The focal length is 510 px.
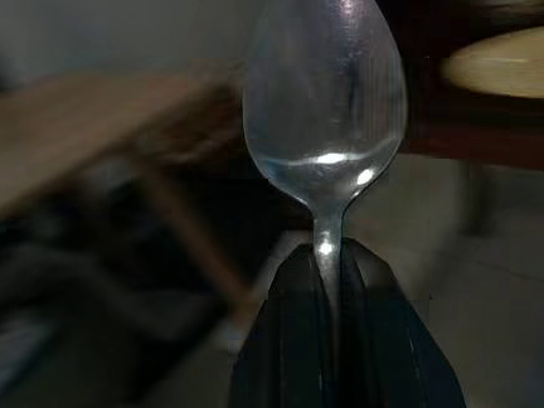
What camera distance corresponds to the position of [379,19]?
0.134m

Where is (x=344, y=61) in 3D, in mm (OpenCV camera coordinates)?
(17, -33, 118)

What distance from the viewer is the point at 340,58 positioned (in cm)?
11.7

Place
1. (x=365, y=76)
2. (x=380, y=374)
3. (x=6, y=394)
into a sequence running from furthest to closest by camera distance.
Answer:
(x=6, y=394) > (x=365, y=76) > (x=380, y=374)

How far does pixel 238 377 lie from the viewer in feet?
0.241

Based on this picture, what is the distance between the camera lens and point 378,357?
0.232 ft

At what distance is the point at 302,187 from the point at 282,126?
0.051ft

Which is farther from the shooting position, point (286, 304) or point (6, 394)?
point (6, 394)

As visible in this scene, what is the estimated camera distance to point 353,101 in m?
0.124

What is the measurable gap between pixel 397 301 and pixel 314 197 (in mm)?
44

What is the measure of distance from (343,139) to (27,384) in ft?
3.119

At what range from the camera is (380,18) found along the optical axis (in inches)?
5.37

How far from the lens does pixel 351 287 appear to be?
85mm

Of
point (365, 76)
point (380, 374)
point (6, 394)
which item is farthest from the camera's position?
point (6, 394)

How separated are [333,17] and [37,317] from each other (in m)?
0.990

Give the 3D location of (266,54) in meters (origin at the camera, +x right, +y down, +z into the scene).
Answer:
(-0.001, -0.039, 0.130)

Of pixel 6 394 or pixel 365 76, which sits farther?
pixel 6 394

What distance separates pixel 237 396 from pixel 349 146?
0.070 meters

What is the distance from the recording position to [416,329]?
0.079m

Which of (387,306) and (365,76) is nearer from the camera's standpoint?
(387,306)

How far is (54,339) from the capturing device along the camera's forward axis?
3.192 ft

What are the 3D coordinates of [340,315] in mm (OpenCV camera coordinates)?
(11, 17, 80)
